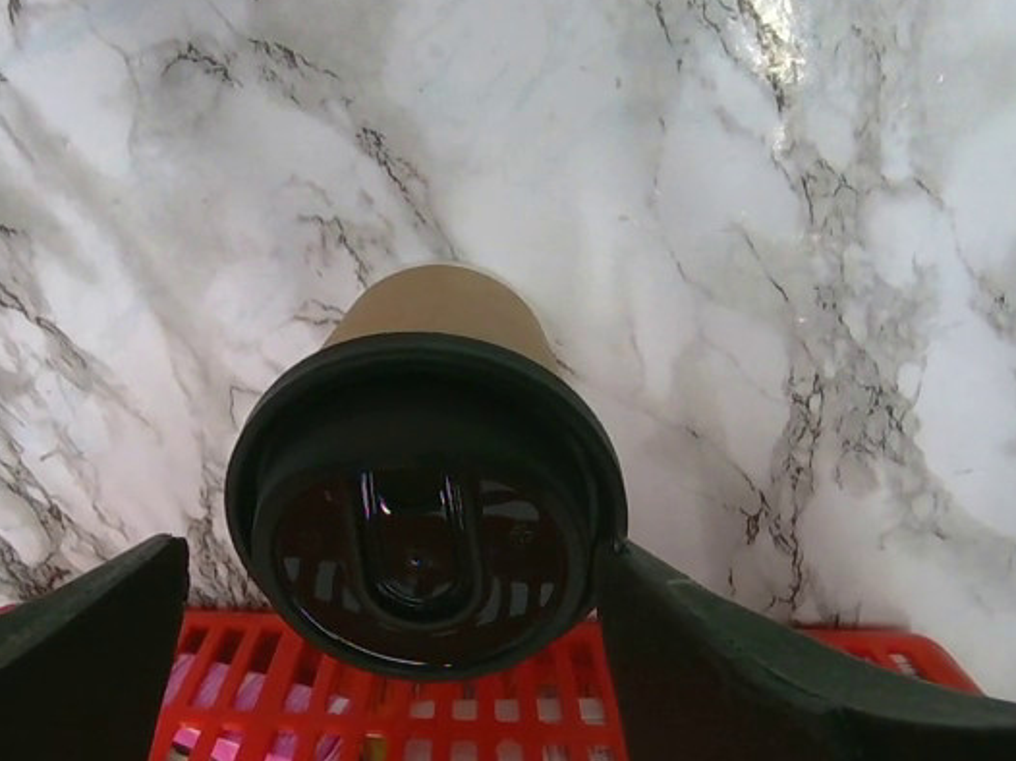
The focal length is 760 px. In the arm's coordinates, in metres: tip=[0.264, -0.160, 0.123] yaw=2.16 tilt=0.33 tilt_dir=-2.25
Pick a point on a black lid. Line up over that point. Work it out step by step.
Black lid: at (427, 489)
Where the gripper would land: (395, 530)
Error right in the image ~ 0.007 m
Error up in the image ~ 0.011 m
Image right, in the arm's axes = (cos(yaw), sin(yaw)) = (cos(2.16), sin(2.16)) = (-0.556, 0.831)
Image up, in the arm's axes = (-sin(yaw), cos(yaw)) = (-0.831, -0.556)
Move = error right * image right + error up * image up = 0.007 * (-0.556, 0.831) + 0.011 * (-0.831, -0.556) = (-0.013, 0.000) m
Goal = tip + move = (0.264, -0.160) + (-0.013, 0.000) = (0.251, -0.160) m
Length of the move = sqrt((-0.013)**2 + 0.000**2) = 0.013 m
Lined up to begin with (within 0.02 m)? 0.013 < 0.02, so yes
